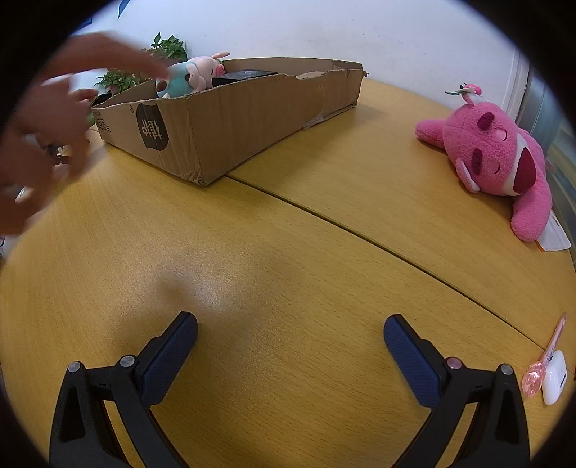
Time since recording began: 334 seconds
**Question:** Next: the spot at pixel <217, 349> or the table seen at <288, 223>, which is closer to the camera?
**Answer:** The spot at pixel <217, 349>

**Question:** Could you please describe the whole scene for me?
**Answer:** Two black gripper fingers reach over a light wood-toned tabletop that is mostly clear. An open cardboard box holding some plush toys sits at the back left, and a pink plush toy lies at the back right. A blurred hand is visible at the left edge, and there is a green plant behind the box.

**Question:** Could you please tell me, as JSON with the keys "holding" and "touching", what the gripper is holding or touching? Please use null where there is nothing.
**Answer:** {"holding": null, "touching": null}

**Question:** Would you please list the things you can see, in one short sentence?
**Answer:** I can see a wooden-looking table, a cardboard box with plush toys in it, a pink plush toy, a green plant, a blurry hand and two black gripper fingers.

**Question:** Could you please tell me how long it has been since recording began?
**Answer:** 334 seconds.

